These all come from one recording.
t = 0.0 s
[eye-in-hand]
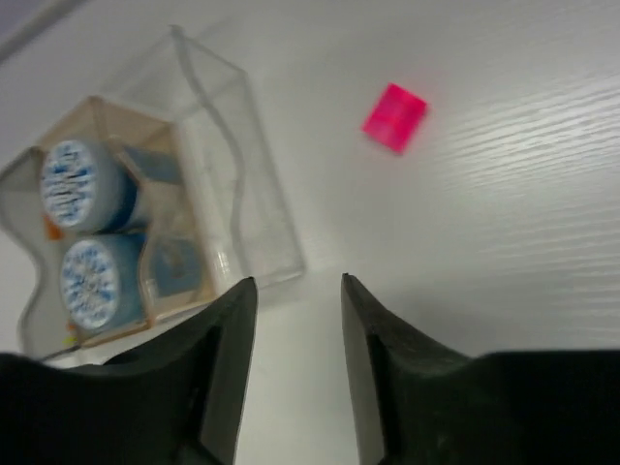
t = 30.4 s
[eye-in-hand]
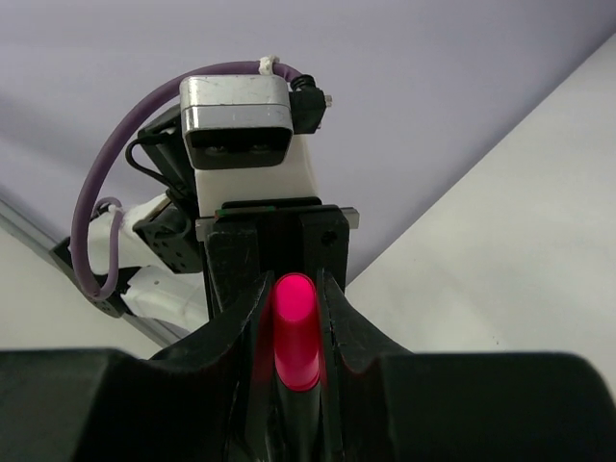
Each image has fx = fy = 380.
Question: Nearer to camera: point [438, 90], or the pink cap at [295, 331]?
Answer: The pink cap at [295, 331] is nearer.

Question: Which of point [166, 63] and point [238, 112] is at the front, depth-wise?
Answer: Point [238, 112] is closer to the camera.

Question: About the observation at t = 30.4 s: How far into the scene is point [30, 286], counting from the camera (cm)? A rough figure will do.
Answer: 63cm from the camera.

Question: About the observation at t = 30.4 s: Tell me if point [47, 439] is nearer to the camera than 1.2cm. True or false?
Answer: false

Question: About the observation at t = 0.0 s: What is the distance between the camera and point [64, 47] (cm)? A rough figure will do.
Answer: The depth is 37cm.

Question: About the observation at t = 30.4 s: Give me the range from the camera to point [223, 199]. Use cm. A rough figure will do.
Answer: I'd estimate 18cm.

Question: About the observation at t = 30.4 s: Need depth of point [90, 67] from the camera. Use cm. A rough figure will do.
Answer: About 54cm.

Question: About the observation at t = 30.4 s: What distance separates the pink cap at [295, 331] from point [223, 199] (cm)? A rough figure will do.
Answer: About 9cm, straight-line.

